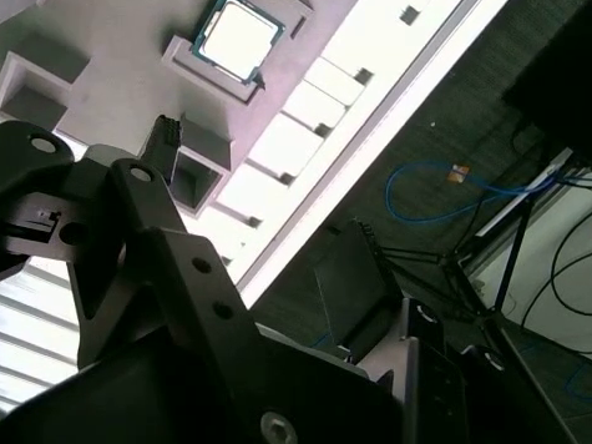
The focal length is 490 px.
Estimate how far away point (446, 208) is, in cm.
136.2
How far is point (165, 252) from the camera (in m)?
0.09
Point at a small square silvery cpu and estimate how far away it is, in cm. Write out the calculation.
Pixel: (238, 38)
Opposite edges: (207, 19), (267, 55)
Size in pixels = √((267 - 207)² + (55 - 19)²) = 70 px
True size ≈ 3.6 cm
Depth = focal length × true size / size in pixels = 490 × 3.6 / 70 = 25.2 cm
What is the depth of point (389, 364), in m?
0.10
